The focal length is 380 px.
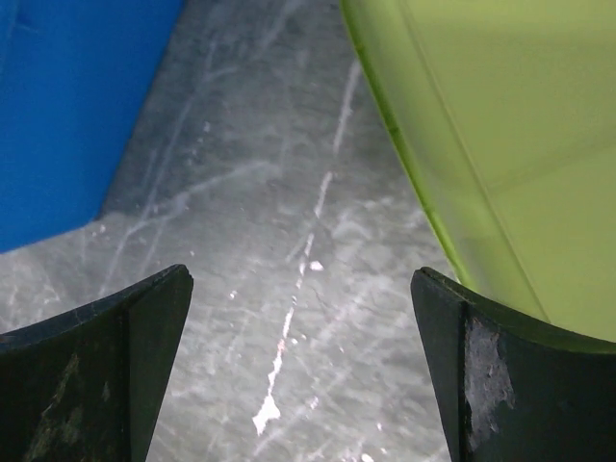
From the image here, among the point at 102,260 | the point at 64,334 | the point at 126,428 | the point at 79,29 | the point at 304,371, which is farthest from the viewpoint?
the point at 102,260

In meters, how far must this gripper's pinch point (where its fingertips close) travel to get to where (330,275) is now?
0.11

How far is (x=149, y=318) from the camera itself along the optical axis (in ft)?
0.36

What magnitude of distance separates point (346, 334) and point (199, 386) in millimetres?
146

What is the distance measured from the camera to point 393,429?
254 millimetres

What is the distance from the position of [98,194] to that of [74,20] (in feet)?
0.49

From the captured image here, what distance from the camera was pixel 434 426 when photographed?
243mm

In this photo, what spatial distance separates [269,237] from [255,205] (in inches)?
0.97

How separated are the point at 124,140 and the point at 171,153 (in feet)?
0.14

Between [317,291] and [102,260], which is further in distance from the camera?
[102,260]

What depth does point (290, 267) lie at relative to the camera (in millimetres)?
266

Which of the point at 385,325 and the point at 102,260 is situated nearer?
the point at 385,325

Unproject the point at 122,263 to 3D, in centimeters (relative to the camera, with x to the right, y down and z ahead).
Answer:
(-16.9, 3.1, 33.1)

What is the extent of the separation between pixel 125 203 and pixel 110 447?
0.27 meters

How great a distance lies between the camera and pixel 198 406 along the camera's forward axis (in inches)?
12.63

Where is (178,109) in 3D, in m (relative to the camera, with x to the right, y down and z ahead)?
(-0.103, -0.090, 0.284)

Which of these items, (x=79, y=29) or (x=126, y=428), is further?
(x=79, y=29)

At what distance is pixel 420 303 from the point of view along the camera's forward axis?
0.14 metres

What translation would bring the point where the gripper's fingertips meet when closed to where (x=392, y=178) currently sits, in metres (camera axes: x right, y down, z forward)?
(0.050, -0.047, 0.081)

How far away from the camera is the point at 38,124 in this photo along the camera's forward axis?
0.22m

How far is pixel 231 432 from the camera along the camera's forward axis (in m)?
0.31

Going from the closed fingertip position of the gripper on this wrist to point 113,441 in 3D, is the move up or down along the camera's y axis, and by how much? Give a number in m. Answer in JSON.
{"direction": "down", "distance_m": 0.034}

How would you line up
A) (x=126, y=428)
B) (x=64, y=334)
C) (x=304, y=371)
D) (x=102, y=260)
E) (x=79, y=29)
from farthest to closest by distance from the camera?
(x=102, y=260), (x=304, y=371), (x=79, y=29), (x=126, y=428), (x=64, y=334)

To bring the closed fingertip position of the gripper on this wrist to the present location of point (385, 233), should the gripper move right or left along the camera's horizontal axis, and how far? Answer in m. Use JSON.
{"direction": "right", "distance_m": 0.047}

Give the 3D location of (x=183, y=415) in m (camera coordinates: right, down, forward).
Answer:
(-0.116, 0.164, 0.329)

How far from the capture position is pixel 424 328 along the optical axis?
137 millimetres

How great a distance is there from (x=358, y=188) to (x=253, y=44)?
0.12 m
